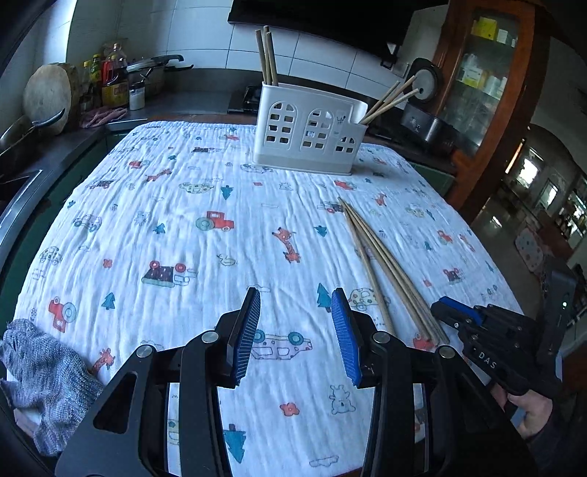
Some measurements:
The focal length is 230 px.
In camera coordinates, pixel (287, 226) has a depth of 278 millimetres.
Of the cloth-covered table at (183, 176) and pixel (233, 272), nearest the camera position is pixel (233, 272).
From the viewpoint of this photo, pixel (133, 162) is 317 millimetres away.
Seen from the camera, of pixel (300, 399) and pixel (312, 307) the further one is pixel (312, 307).
